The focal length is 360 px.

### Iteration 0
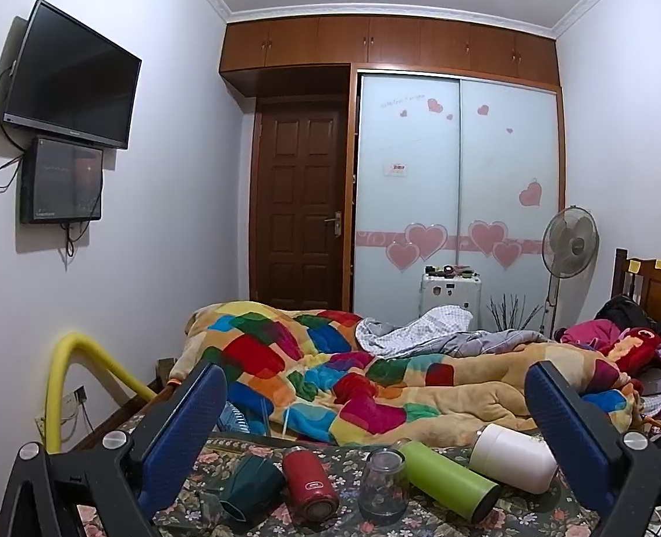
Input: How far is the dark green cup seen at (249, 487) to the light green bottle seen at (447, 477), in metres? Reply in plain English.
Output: Roughly 0.28 m in a straight line.
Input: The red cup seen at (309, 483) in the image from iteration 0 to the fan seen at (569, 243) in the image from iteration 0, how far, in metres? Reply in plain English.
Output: Around 1.97 m.
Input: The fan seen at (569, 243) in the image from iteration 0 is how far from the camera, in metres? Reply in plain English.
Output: Maybe 1.73 m.

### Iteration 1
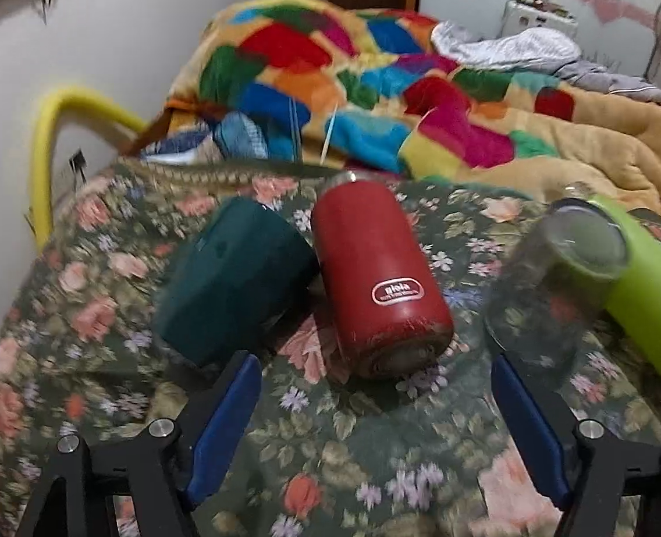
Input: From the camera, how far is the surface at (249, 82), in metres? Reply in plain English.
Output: Close to 0.54 m.
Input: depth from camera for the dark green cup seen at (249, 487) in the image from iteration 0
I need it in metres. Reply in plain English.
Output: Estimated at 0.42 m.
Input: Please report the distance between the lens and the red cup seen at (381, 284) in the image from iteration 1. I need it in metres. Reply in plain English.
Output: Looks like 0.17 m.
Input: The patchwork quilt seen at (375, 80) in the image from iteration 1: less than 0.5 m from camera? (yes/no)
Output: No.
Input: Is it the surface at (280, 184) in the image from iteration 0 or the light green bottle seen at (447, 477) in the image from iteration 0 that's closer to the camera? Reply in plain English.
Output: That's the light green bottle seen at (447, 477) in the image from iteration 0.
